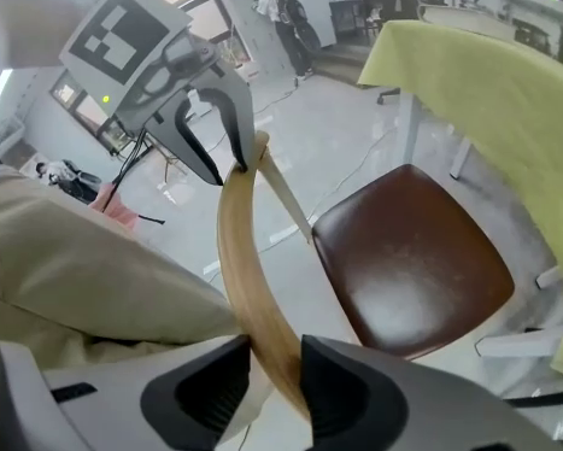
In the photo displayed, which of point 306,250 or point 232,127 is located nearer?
point 232,127

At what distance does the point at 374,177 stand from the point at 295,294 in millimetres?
838

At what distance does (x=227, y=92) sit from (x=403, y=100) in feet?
1.899

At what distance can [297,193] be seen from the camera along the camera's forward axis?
1.222m

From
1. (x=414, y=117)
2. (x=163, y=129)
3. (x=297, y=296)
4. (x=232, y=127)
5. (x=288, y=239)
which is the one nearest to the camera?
(x=163, y=129)

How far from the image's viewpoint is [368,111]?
4.807ft

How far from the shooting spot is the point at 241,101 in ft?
0.532

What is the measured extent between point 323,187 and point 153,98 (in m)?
1.116

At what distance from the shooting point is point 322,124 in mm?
1549

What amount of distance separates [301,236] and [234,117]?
91.2cm

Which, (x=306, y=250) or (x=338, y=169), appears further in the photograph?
(x=338, y=169)

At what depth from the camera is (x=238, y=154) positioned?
0.194 metres

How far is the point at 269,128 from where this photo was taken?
183.0cm

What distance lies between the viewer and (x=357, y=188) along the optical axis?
1061 mm

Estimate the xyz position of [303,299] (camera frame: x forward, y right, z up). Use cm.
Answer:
(86.4, 11.1, -37.0)

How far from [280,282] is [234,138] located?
2.834ft

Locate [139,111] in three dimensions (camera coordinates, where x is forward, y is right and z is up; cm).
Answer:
(12.7, -12.6, 10.7)

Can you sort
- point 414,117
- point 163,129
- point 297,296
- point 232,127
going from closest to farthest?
1. point 163,129
2. point 232,127
3. point 414,117
4. point 297,296

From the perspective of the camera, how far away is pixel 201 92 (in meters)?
0.149

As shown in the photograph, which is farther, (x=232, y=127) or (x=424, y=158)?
(x=424, y=158)

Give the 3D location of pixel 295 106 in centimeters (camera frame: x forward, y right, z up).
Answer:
(191.5, 17.0, 135.0)

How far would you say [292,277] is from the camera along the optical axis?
3.087 ft

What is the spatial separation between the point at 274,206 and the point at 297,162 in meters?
0.421
